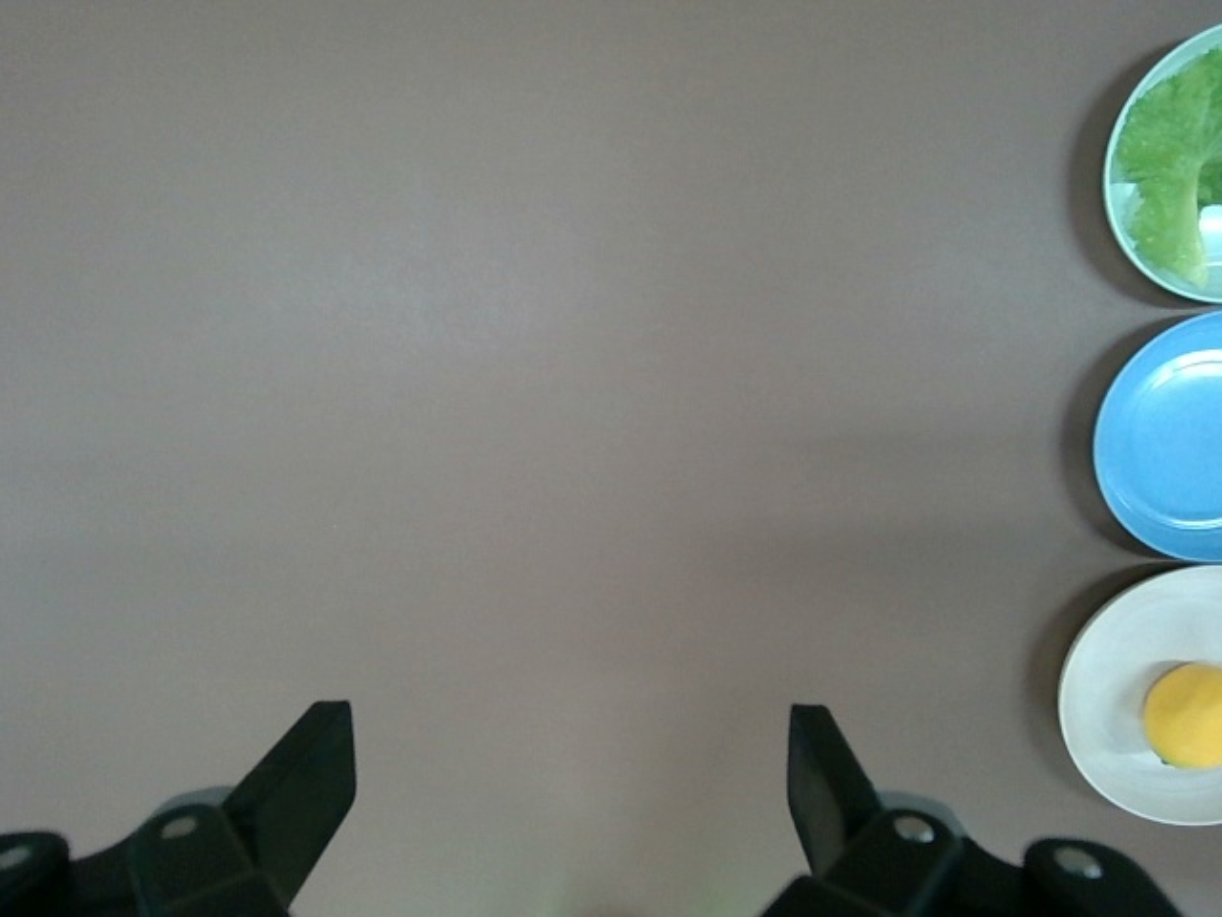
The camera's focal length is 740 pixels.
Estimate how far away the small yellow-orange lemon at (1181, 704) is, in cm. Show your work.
Actual size ~ 7.9 cm
Edge pixels: (1181, 665), (1181, 767)
Size in the image = 767 - 665 = 102 px
Distance from the camera = focal length * actual size / size in the image = 740 * 7.9 / 102 = 57.3 cm
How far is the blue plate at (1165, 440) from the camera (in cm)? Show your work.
Actual size ~ 17.2 cm
Edge pixels: (1157, 335), (1157, 551)
Size in the image = 551 - 335 = 216 px
Distance from the camera = focal length * actual size / size in the image = 740 * 17.2 / 216 = 58.9 cm
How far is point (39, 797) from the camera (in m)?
0.705
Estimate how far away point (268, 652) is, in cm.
66.8
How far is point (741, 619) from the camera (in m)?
0.637
